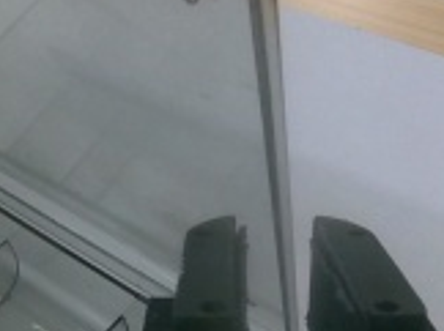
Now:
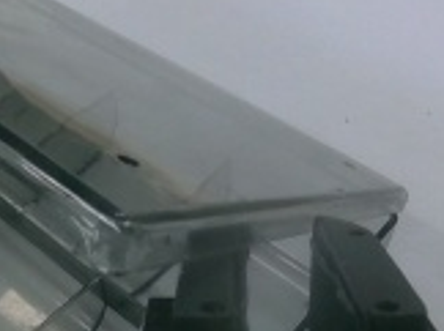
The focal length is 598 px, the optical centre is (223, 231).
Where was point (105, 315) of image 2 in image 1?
out of view
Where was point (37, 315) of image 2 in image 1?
out of view
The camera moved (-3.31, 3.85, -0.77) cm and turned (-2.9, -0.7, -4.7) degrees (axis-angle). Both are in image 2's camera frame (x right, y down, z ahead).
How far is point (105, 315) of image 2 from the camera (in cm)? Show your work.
Match in image 1: out of view, so can't triangulate
Estimated depth: about 19.7 cm
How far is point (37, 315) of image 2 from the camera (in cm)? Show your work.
Match in image 1: out of view, so can't triangulate
Estimated depth: about 19.8 cm
